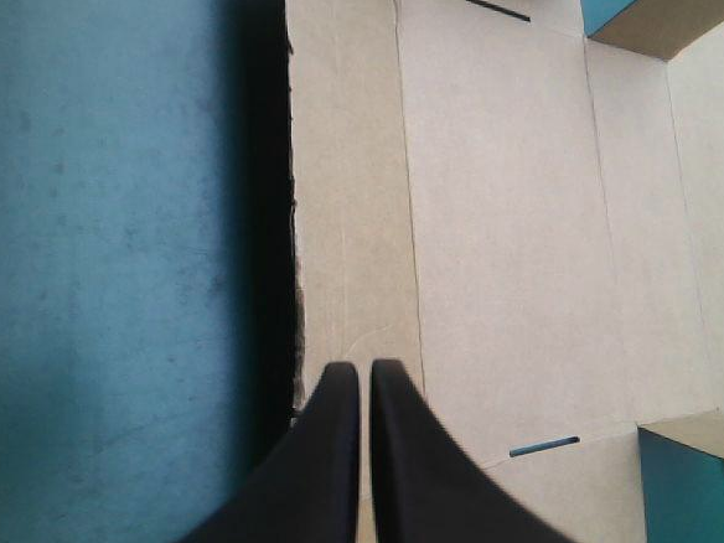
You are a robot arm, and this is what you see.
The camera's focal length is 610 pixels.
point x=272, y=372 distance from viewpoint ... 283 millimeters
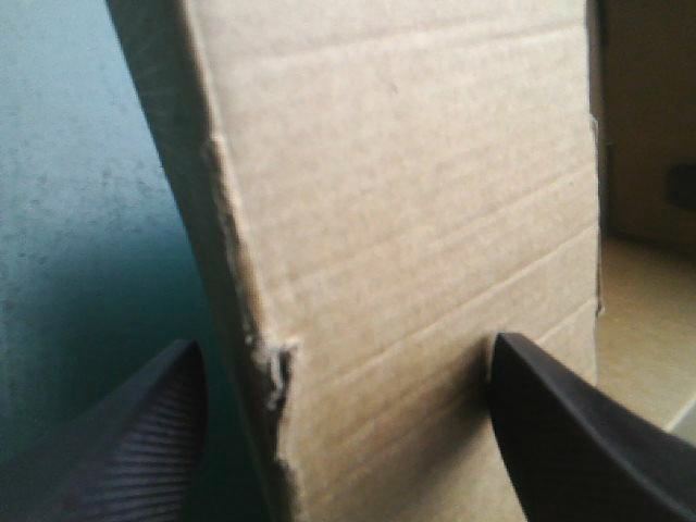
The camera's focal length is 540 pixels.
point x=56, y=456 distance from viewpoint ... 74 millimeters
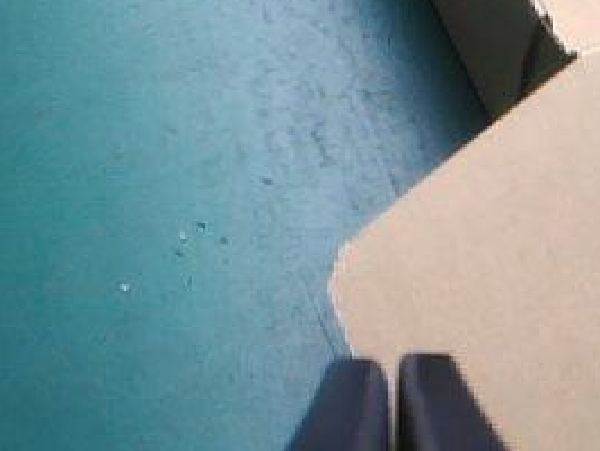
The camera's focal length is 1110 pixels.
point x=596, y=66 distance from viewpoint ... 331 millimeters
